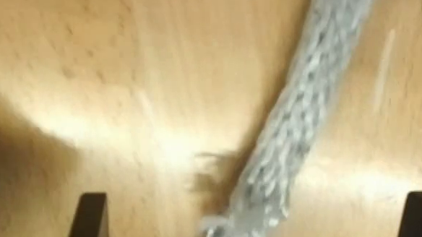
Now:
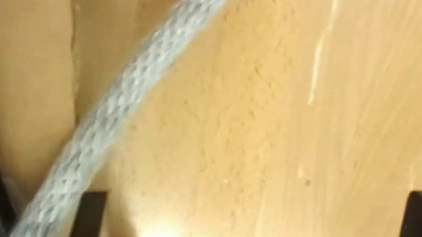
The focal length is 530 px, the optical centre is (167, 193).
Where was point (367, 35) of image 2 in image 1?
out of view
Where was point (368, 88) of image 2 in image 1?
out of view
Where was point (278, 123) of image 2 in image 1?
out of view
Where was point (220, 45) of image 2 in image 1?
out of view
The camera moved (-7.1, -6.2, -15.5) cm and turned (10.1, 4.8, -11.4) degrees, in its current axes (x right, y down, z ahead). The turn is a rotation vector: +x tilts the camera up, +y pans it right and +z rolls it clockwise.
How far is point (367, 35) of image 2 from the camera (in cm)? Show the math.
In image 1: out of view, so can't triangulate
Depth ≈ 28.1 cm
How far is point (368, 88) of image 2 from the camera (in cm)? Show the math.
In image 1: out of view, so can't triangulate
Depth ≈ 29.3 cm
